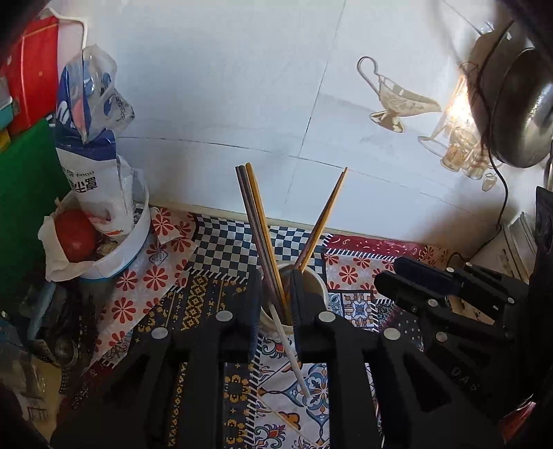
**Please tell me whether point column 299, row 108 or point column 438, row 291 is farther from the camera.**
point column 299, row 108

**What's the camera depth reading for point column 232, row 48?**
~17.0 cm

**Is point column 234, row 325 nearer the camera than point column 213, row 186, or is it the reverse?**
point column 234, row 325

